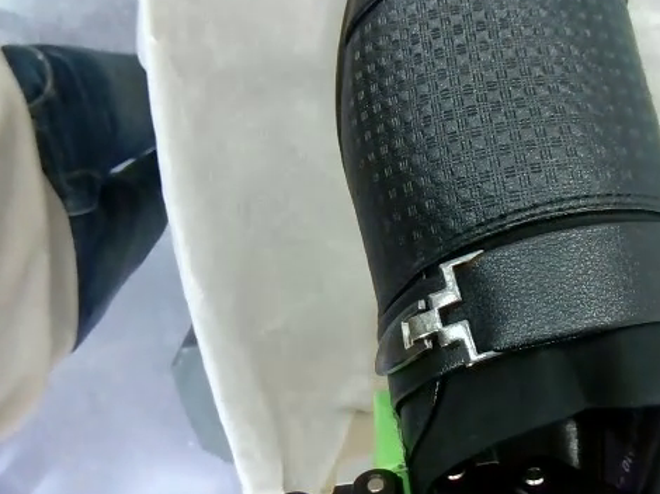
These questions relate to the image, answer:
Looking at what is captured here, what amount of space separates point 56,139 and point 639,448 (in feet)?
1.409

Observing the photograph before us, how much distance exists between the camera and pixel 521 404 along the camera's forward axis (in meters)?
0.087

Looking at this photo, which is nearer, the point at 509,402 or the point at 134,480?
the point at 509,402

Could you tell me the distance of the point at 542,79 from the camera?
0.319ft

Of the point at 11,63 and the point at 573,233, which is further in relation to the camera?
the point at 11,63

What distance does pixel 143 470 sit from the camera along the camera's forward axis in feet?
4.561

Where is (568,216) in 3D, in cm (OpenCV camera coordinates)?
(4.7, -0.6, 9.2)

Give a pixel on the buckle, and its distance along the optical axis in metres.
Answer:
(436,323), 0.098 metres

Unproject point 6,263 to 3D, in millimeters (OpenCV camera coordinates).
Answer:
(-228, 8, 308)

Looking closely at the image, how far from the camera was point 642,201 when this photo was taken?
0.092 m

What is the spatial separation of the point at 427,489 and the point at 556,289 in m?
0.048

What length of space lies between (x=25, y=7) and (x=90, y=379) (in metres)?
1.013

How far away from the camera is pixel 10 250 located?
0.311 meters

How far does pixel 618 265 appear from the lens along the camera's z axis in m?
0.087

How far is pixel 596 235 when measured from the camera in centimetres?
9.0

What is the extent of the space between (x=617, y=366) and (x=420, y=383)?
3.9 cm

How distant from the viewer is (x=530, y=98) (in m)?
0.098

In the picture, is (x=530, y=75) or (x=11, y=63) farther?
(x=11, y=63)
